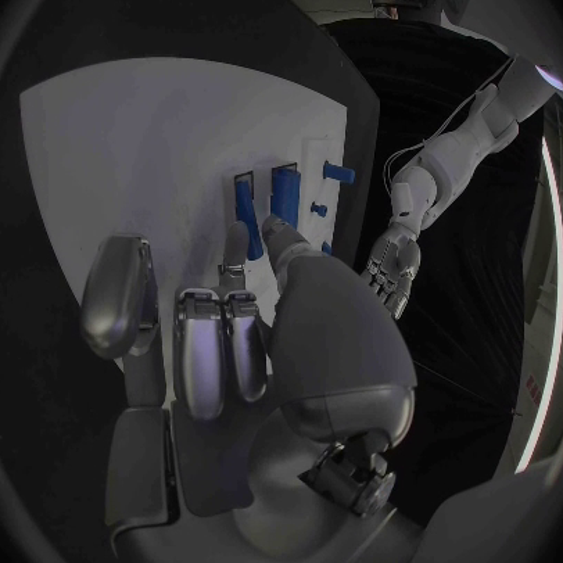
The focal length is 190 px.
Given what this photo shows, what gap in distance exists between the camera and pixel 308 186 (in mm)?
223

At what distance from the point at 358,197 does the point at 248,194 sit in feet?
1.56

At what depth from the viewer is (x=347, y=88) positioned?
0.835 feet

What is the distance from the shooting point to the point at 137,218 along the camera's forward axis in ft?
0.28

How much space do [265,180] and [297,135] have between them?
78mm

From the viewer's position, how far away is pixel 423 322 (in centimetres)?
76.1

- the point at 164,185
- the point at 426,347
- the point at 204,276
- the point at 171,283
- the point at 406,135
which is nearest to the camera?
the point at 164,185

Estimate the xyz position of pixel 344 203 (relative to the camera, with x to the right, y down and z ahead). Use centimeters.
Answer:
(14.8, -14.3, 40.4)

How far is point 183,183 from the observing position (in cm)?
10.1

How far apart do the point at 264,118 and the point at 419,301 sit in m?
0.97

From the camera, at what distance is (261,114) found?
131 mm

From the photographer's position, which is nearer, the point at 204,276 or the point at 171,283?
the point at 171,283

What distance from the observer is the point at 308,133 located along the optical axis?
0.19m

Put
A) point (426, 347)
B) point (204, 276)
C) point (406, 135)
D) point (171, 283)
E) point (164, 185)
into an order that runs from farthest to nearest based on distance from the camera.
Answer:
point (406, 135), point (426, 347), point (204, 276), point (171, 283), point (164, 185)

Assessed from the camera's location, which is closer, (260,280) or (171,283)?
(171,283)

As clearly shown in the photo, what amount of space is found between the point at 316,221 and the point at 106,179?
0.27 meters

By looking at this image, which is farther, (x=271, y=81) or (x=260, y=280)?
(x=260, y=280)

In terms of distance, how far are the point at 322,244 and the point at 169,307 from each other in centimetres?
27.0

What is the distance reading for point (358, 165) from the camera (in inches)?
16.64

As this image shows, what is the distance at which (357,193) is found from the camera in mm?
481

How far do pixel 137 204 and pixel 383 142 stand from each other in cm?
142.3

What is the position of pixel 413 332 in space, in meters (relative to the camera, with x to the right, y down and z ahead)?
(0.647, 0.203, 0.776)

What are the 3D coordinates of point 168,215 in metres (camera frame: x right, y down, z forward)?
(-0.070, -0.033, 0.100)
